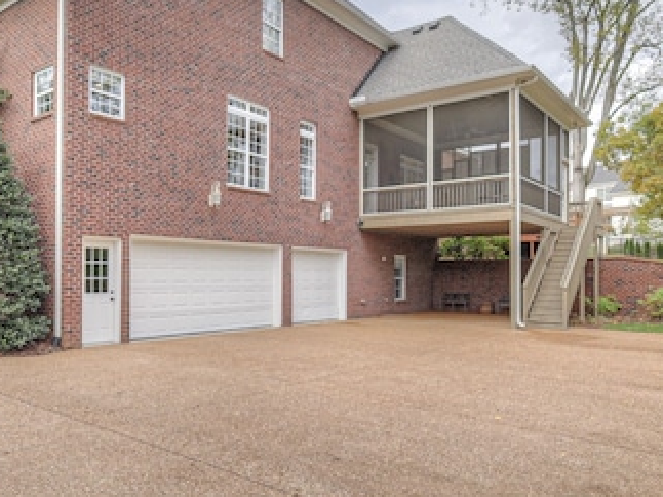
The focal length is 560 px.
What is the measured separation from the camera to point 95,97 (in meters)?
9.11

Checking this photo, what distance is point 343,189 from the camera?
14.9m

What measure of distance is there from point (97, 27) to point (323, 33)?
6.75 m

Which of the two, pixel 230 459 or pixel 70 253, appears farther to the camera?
pixel 70 253

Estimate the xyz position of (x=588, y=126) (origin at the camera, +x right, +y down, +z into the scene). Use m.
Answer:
(7.52, -3.63, 18.00)

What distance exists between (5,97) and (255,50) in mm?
5268

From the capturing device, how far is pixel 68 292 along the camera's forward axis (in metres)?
8.51

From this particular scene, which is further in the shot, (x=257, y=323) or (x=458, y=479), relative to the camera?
(x=257, y=323)

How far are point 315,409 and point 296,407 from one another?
19 centimetres

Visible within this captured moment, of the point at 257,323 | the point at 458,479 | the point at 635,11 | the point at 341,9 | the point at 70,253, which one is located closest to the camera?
the point at 458,479

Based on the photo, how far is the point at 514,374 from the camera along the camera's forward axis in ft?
24.9

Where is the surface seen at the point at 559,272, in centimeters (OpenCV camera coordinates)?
(548, 61, 1455)

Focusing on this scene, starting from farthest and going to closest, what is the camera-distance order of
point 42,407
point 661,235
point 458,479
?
point 661,235
point 42,407
point 458,479

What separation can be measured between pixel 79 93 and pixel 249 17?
481 cm

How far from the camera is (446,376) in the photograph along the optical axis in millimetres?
7326

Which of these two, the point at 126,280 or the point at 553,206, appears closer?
the point at 126,280

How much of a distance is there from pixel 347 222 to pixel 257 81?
454 cm

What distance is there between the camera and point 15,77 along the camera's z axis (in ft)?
31.3

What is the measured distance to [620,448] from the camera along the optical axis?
4.66 m

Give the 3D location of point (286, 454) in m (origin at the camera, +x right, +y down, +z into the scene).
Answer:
(-0.36, 1.53, 4.07)

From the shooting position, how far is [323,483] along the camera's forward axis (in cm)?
357

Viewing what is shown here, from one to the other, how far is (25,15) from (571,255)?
501 inches

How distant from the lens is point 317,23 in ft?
46.9
